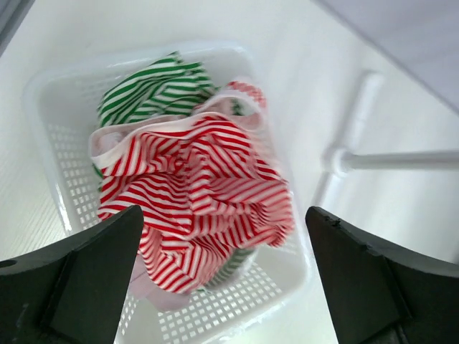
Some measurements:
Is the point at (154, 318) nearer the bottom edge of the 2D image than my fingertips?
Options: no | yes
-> yes
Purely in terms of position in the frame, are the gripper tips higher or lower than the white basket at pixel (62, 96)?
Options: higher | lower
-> lower
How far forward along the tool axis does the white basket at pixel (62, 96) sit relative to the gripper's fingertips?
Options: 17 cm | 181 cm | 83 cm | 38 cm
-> 17 cm
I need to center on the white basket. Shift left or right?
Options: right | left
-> left
